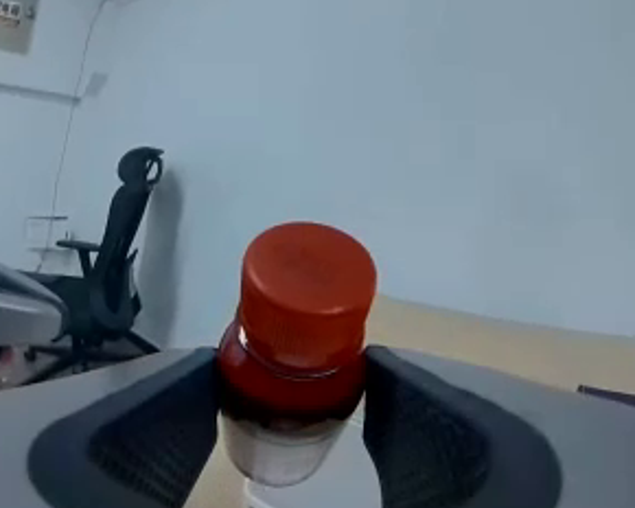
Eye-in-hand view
Operator: I'm wondering how far the spot at pixel 281,97 is from the small plastic bottle near 307,318.
A: 624 millimetres
B: 1213 millimetres
Robot: B
Operator: The spot at pixel 281,97 vs the small plastic bottle near 307,318, which is nearer the lens?
A: the spot at pixel 281,97
B: the small plastic bottle near 307,318
Robot: B
Operator: Estimate how far from the lens the spot at pixel 60,187 is.
A: 1728 millimetres
B: 863 millimetres
Robot: A
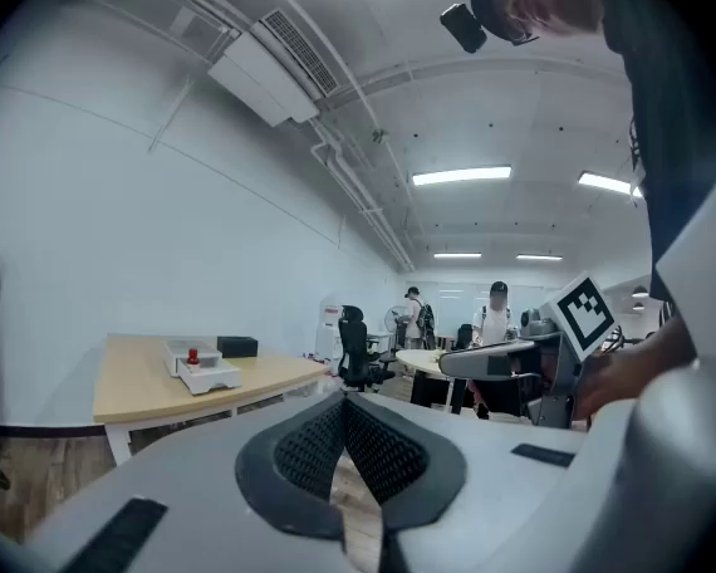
Operator: I'm wondering how far the box near 204,376 is from the spot at pixel 274,283.
A: 1543 millimetres
B: 2971 millimetres
Robot: A
Operator: The spot at pixel 439,319 vs the box near 204,376, which is nearer the lens?
A: the box near 204,376
B: the spot at pixel 439,319
Robot: A
Operator: Estimate how far from the lens the spot at pixel 220,239 is.
A: 1334 millimetres
B: 927 millimetres
C: 644 millimetres
D: 1920 millimetres
Robot: A
